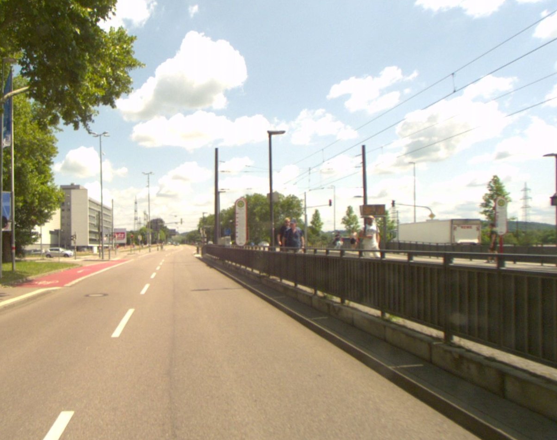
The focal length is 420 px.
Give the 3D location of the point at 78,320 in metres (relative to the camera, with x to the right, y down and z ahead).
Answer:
(-4.43, 2.22, 8.53)

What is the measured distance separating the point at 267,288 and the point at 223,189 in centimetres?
2219

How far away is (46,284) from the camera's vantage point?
16328 millimetres

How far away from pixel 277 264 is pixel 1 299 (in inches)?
323

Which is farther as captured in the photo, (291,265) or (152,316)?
(291,265)

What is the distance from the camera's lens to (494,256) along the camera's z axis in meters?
21.3

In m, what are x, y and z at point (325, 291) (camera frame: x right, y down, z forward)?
(0.77, 1.35, 8.45)

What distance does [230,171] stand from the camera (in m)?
34.2

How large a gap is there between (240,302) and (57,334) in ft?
17.1

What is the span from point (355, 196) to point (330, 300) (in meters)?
28.9

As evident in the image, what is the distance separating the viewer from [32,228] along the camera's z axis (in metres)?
34.2

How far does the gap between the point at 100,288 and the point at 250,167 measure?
2103 cm

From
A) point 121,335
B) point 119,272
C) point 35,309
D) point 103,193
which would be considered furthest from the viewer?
point 103,193

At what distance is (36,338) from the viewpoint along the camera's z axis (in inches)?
261

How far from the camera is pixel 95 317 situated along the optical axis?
8.86 m

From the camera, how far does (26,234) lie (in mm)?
34423

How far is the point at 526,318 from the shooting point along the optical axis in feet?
13.2

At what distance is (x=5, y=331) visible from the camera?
23.5 feet

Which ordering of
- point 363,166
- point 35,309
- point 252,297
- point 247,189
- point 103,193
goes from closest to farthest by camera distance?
point 35,309
point 252,297
point 247,189
point 363,166
point 103,193

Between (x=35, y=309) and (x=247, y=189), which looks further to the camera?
(x=247, y=189)

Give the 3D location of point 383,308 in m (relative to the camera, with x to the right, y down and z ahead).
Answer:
(1.34, 1.23, 6.41)

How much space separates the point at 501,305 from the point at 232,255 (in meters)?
17.7

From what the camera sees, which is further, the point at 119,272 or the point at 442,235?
the point at 442,235
